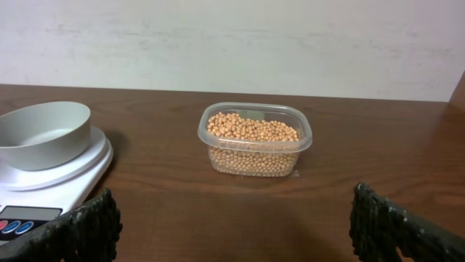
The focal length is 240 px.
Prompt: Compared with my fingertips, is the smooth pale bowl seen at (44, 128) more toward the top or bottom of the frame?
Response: top

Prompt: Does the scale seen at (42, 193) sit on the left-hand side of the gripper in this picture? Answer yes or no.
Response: yes

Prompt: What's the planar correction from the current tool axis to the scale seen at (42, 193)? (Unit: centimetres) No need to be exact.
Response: 23 cm to the left; 12 cm down

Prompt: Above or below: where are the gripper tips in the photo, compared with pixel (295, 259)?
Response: above

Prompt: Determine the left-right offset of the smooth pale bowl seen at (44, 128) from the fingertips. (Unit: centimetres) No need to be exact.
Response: 28 cm to the left

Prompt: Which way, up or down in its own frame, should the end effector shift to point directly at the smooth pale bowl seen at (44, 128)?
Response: down

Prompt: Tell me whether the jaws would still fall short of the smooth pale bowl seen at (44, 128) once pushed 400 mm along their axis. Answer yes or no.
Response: no

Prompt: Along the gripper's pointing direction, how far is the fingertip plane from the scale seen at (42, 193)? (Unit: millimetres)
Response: 155 mm

